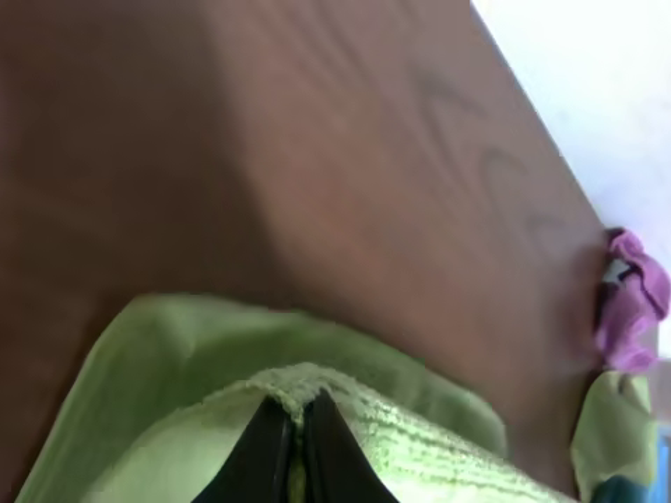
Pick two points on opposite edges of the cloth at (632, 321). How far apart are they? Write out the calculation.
Real size ≈ 15.8 cm
Edges: (624, 371), (644, 249)
Size in the image = √((644 - 624)² + (371 - 249)²) = 124 px
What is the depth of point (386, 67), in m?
0.25
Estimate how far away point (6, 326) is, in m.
0.12
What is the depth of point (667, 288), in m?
0.55
